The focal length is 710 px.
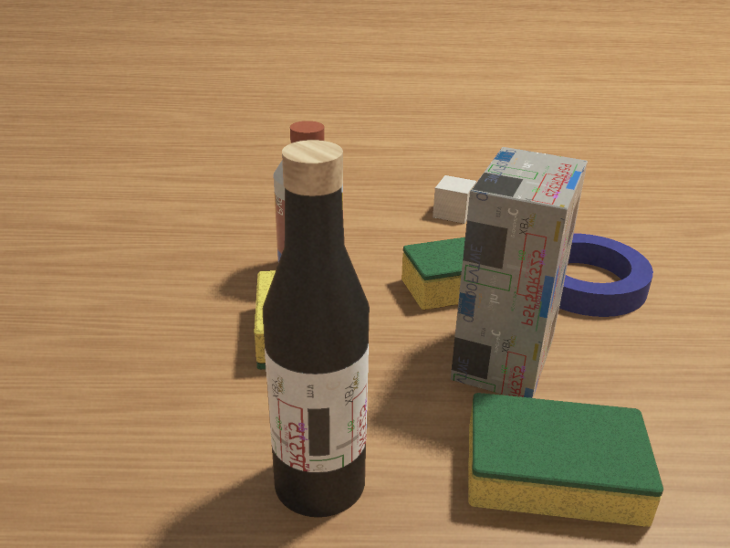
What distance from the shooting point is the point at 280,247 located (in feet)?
2.171

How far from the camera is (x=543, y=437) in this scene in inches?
18.10

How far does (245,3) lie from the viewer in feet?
5.951

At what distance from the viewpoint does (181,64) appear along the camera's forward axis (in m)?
1.318

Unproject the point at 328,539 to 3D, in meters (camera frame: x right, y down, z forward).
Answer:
(-0.022, 0.161, 0.430)

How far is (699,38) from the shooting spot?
156.5 cm

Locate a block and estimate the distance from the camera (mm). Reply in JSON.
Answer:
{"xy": [453, 199], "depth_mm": 778}

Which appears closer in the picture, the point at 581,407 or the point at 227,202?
the point at 581,407

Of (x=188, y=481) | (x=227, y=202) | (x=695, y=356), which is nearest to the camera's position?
(x=188, y=481)

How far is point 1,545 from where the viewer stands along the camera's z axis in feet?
1.385

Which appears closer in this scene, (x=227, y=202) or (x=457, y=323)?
(x=457, y=323)

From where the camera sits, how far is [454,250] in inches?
25.92

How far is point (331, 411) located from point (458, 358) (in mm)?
172

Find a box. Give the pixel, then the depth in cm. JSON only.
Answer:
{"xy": [515, 268], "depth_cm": 48.8}

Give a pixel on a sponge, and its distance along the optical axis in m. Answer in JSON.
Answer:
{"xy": [562, 459], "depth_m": 0.443}

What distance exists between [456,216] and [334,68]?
0.636 meters

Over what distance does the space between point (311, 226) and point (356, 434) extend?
0.456 ft

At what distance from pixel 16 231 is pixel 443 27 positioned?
3.745 ft

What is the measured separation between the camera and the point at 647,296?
663mm

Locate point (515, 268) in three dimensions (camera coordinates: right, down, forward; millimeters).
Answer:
(103, -4, 488)
